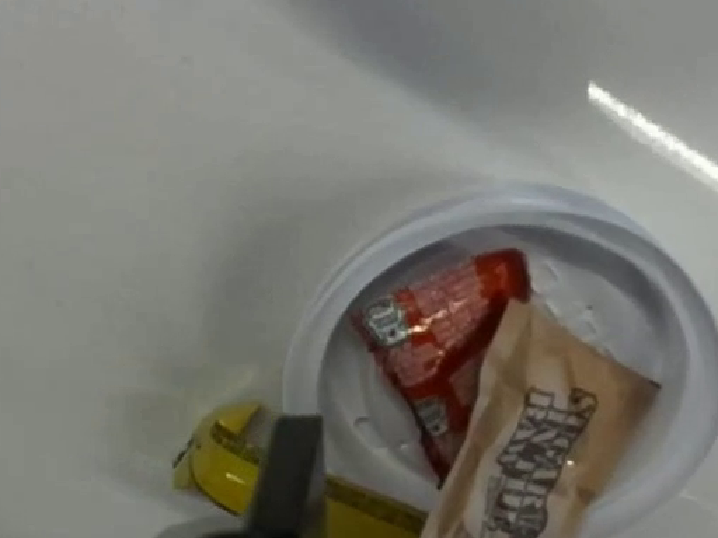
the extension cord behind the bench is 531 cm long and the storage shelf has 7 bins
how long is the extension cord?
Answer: 531 cm
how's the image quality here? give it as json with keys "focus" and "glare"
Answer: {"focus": "soft", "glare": true}
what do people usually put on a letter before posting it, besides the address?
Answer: a stamp
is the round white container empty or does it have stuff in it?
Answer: it has stuff in it
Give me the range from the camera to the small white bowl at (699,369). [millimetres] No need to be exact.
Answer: 207
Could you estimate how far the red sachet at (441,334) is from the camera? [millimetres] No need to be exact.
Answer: 204
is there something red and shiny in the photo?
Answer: yes, there is
